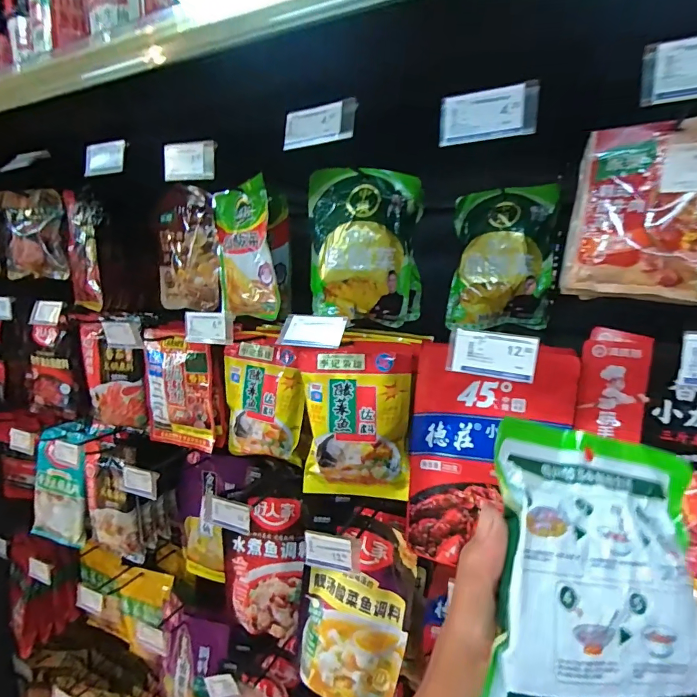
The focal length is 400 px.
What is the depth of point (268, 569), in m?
0.68
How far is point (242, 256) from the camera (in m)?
0.60
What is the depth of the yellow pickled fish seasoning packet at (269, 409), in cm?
68.0
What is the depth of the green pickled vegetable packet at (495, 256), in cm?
62.6
